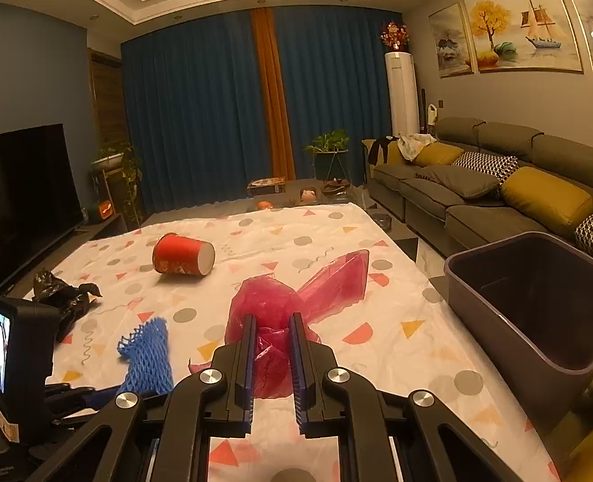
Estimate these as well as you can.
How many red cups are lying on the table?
There is one red cup on the table.
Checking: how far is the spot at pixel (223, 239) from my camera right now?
0.53 metres
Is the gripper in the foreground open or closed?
The gripper is slightly open, with a gap between its fingers.
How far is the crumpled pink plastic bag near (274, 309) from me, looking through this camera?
0.12 metres
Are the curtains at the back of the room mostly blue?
Yes, they are mostly blue.
